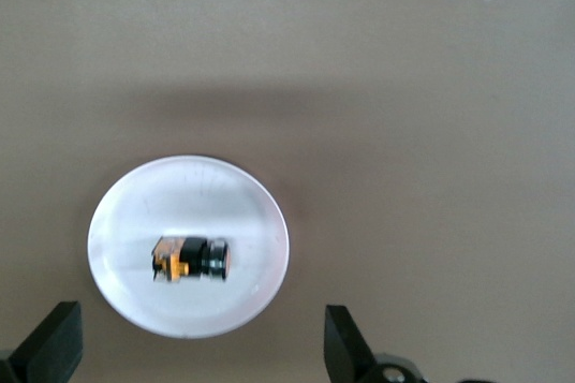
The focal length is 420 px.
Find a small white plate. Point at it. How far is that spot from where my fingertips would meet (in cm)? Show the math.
Where the fingertips would meet: at (207, 315), depth ≈ 16.4 cm
Small white plate: at (187, 194), depth ≈ 38.5 cm
Forward = object depth − fingertip depth = 38.5 − 16.4 = 22.1 cm
Right of the fingertips ≈ -3.3 cm
Down from the fingertips ≈ -3.1 cm
Total distance = √(forward² + right² + down²) = √(22.1² + (-3.3)² + (-3.1)²) = 22.6 cm
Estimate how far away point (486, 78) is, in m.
0.367
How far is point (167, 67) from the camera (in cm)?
35.5
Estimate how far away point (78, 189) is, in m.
0.382
